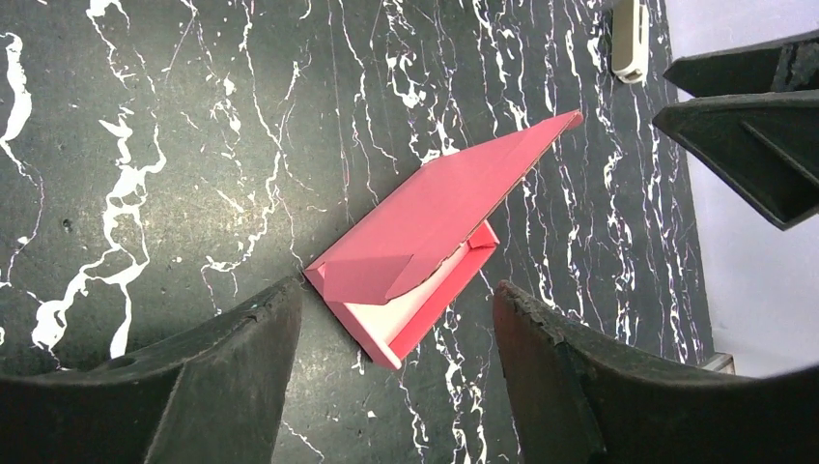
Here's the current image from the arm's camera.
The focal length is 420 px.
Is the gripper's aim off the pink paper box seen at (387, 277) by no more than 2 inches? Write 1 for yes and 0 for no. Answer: 1
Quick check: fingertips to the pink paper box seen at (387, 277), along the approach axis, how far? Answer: 1.7 centimetres
